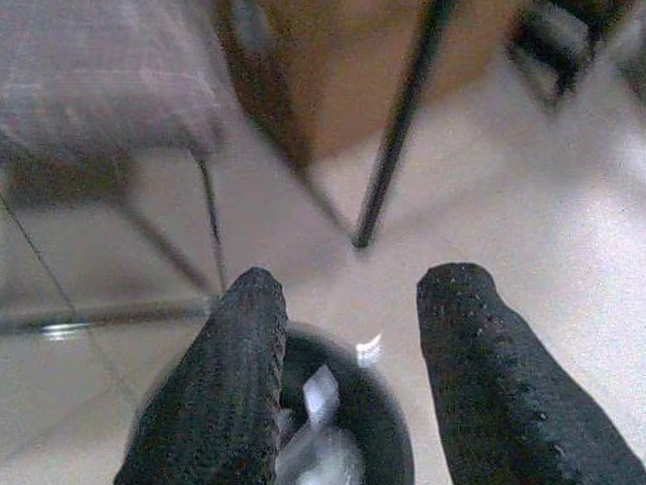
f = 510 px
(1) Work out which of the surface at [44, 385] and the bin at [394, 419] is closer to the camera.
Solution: the bin at [394, 419]
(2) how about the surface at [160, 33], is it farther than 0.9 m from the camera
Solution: no
